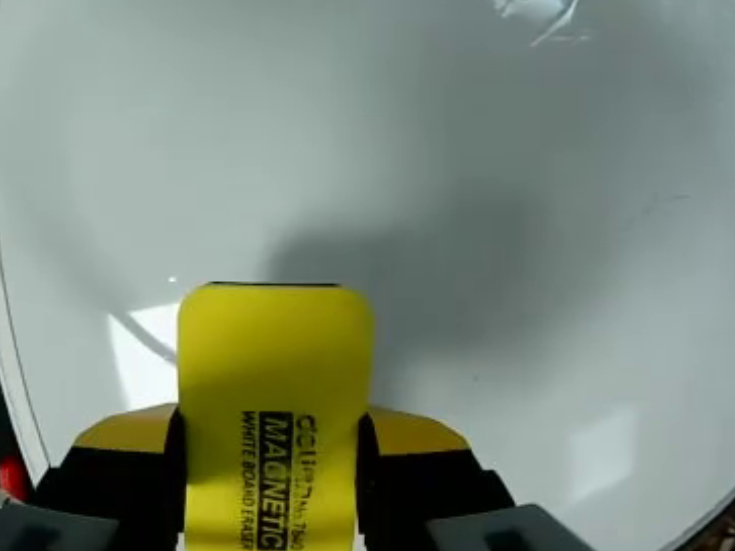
1. The point at (399, 181) is less than 11cm from camera, true? Return a boolean.
False
2. Is the distance from the camera to the point at (217, 329) smaller than the distance from the camera to the point at (505, 473)? Return a boolean.
True
3. Of the point at (563, 377) and the eraser at (272, 440), which one is farther from the camera?
The point at (563, 377).
